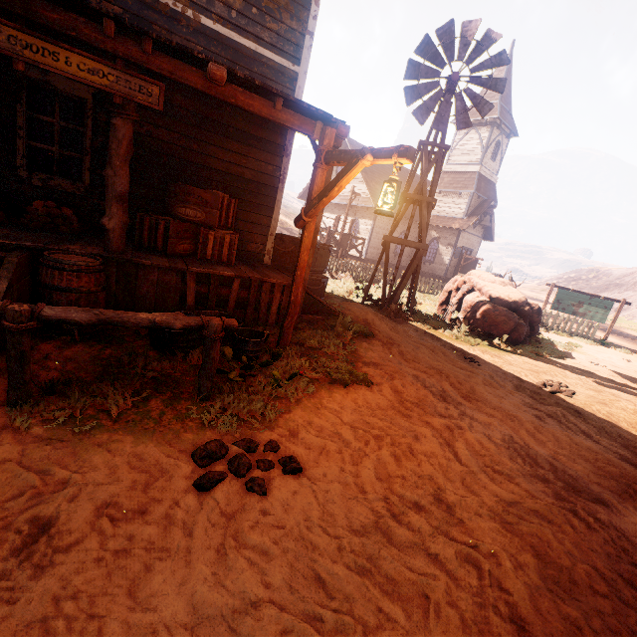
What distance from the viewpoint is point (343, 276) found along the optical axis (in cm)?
1634

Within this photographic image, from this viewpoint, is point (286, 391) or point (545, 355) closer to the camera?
point (286, 391)

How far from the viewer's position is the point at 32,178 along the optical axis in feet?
17.2

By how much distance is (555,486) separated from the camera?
343 centimetres

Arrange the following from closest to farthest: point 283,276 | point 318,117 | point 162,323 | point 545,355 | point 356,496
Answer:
1. point 356,496
2. point 162,323
3. point 318,117
4. point 283,276
5. point 545,355

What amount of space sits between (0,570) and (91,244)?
4.47 meters

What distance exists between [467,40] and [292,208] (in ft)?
207

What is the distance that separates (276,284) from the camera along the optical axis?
5848mm

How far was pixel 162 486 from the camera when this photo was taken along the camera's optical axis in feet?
7.61

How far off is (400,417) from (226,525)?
2.56 m

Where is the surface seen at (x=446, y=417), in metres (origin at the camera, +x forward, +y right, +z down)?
(4.43, 1.78, 1.38)

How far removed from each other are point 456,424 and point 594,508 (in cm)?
150

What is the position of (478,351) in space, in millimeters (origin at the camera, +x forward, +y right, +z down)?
(8406, 4216, 880)

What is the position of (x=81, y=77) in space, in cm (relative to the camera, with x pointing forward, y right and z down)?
(378, -281, -286)

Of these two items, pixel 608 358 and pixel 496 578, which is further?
pixel 608 358

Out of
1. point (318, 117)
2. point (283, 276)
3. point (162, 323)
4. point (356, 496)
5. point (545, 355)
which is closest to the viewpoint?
point (356, 496)

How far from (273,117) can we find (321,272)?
5348 millimetres

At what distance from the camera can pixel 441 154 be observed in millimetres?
9750

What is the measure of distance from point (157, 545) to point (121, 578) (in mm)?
223

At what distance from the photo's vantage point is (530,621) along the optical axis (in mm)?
2000

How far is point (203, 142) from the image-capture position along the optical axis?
20.4ft

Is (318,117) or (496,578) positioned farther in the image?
(318,117)

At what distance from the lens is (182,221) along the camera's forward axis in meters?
6.04
